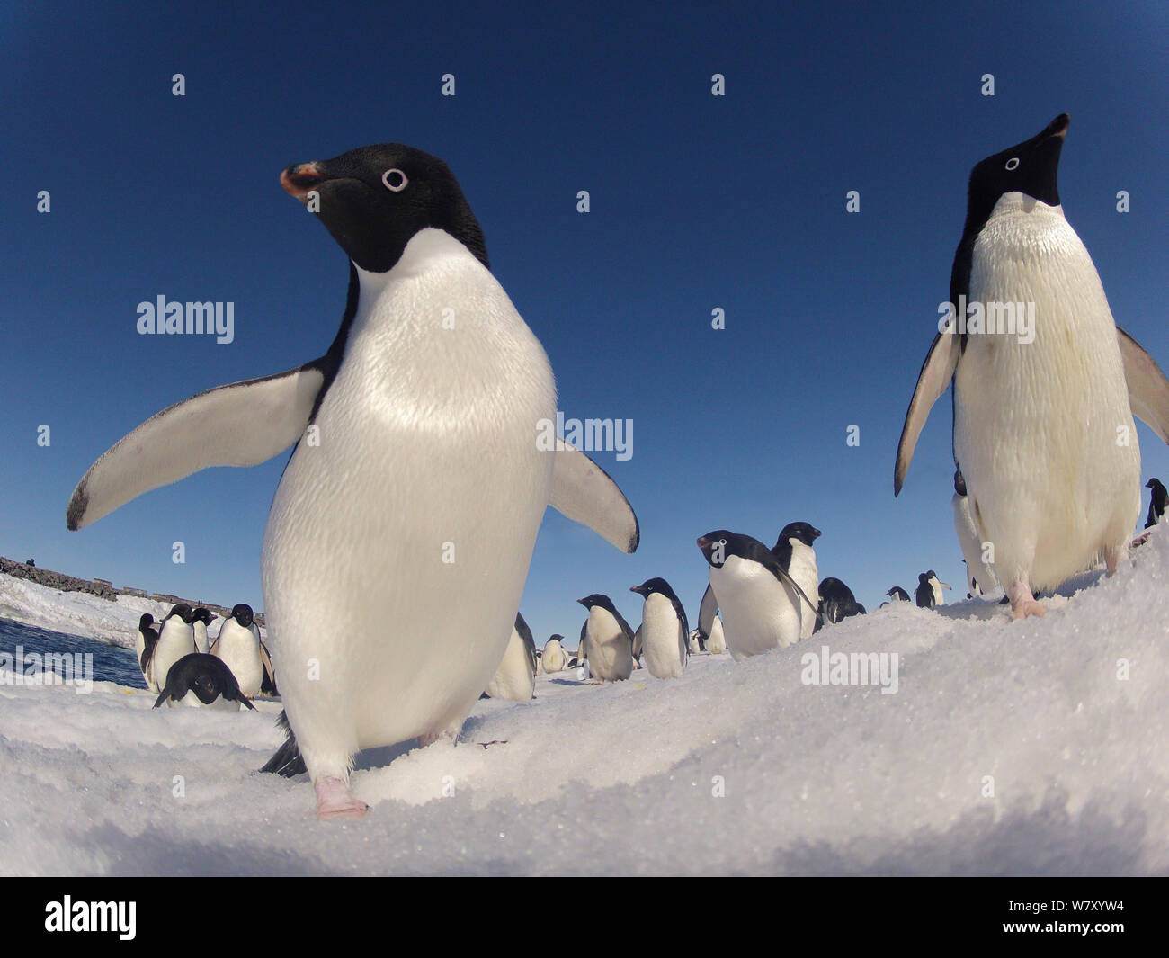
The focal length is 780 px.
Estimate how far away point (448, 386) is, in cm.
69.7
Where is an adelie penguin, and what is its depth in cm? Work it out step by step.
Location: (385, 471)
Edges: (357, 813), (413, 148)
Size in the image = √((413 - 357)² + (813 - 148)²) = 667 px
Actual size ≈ 62.0 cm
Distance from the camera = focal length × actual size / size in the image = 780 × 62.0 / 667 = 72.5 cm
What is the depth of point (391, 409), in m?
0.697
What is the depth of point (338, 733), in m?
0.701
